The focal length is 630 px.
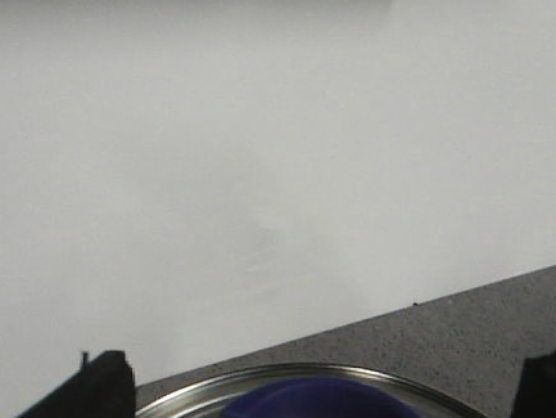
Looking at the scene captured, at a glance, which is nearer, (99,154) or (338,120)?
(99,154)

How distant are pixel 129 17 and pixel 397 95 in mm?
176

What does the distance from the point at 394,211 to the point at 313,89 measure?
4.63 inches

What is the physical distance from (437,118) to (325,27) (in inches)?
4.32

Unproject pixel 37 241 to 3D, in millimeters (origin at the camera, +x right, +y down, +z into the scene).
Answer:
(-130, 18, 358)

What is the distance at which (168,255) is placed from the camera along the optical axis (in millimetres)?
394

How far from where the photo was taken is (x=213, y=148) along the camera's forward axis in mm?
378

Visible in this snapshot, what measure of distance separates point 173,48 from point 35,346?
0.191m

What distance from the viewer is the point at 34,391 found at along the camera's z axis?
39.9cm

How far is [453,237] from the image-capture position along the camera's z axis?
49.2cm

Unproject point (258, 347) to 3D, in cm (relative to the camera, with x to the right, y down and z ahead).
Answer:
(-1.4, 9.9, 45.2)

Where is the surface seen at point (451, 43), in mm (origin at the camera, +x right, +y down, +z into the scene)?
(115, -110, 415)

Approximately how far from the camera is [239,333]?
1.445 ft

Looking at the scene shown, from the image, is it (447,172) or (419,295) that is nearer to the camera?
(447,172)

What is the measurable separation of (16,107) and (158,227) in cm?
10.1

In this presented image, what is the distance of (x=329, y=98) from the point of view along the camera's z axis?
0.396 metres

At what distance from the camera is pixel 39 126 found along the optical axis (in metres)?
0.335

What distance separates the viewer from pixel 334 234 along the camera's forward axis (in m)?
0.441

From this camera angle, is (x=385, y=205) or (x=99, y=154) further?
(x=385, y=205)

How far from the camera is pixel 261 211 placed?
0.408 m

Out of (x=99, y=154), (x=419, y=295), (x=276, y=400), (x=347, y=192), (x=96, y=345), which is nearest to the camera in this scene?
(x=276, y=400)

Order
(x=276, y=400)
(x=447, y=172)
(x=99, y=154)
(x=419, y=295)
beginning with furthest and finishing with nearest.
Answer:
(x=419, y=295), (x=447, y=172), (x=99, y=154), (x=276, y=400)

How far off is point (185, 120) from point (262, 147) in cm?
5.1
